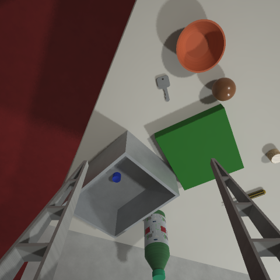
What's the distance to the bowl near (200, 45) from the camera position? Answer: ~39.0 cm
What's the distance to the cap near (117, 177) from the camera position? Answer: ~53.6 cm
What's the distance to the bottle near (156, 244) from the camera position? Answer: ~53.2 cm
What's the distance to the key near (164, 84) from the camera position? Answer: ~42.9 cm
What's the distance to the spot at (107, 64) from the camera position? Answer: ~111.6 cm
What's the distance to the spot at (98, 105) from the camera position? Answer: ~45.6 cm
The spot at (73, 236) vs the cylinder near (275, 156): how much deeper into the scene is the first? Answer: ~15.8 cm
